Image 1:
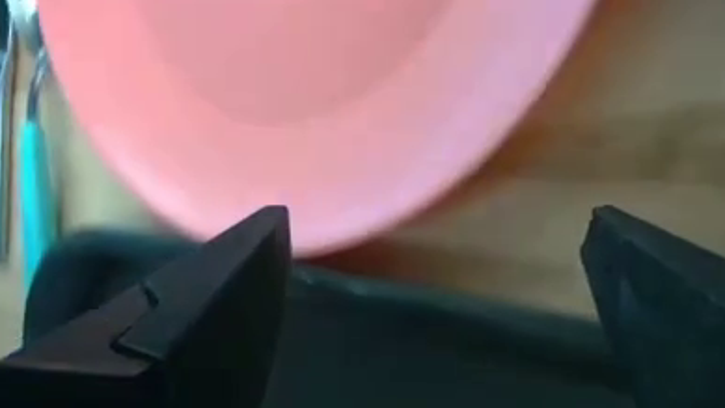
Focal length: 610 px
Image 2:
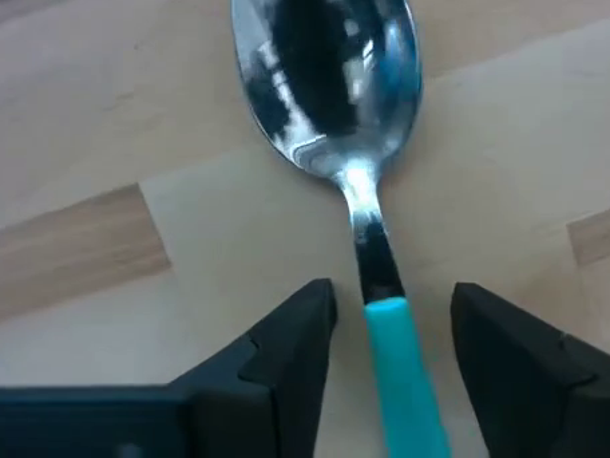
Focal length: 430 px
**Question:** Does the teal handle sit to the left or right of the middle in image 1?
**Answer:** left

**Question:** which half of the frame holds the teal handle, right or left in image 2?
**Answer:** right

